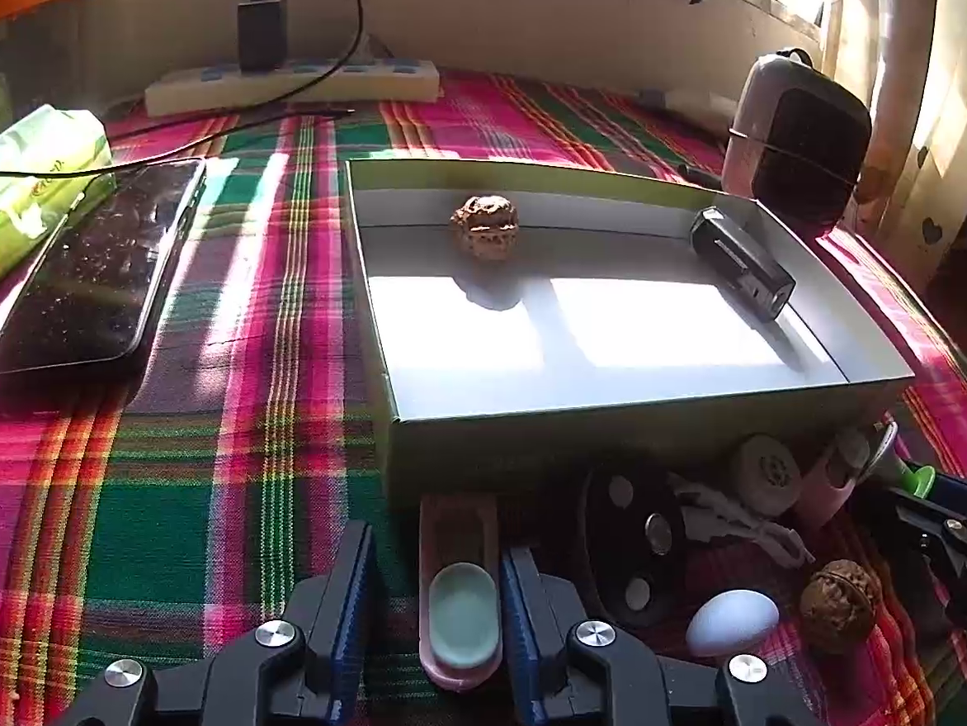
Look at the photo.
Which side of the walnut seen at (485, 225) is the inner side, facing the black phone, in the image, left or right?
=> left
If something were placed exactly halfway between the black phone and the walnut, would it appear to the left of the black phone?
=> no
